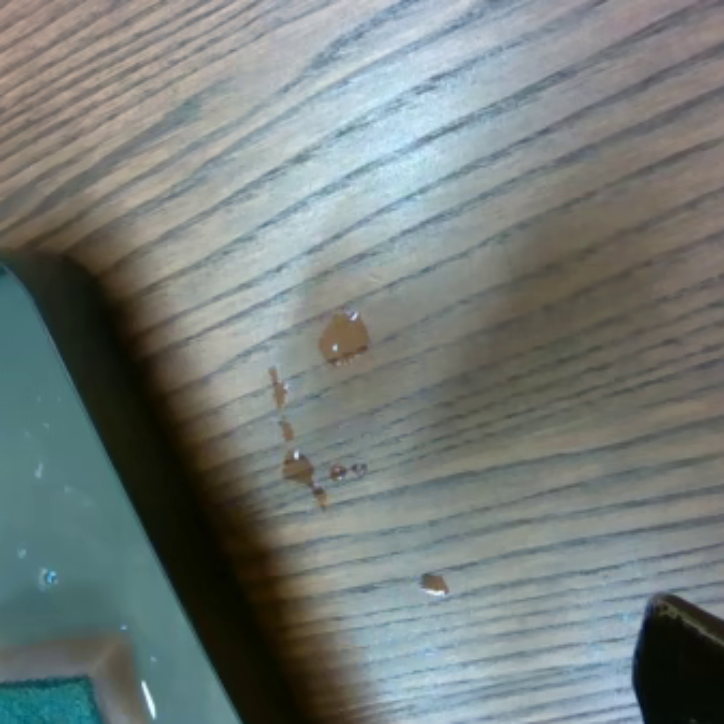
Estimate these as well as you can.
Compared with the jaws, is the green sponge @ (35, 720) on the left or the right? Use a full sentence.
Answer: Aligning the TCP with the green sponge @ (35, 720) requires a shift to the left.
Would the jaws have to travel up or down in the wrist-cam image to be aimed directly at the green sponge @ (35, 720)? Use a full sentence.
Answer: As shown by the wrist cam, the gripper reaches the green sponge @ (35, 720) in aim by moving down.
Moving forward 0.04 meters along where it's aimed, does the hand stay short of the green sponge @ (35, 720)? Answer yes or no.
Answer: Yes
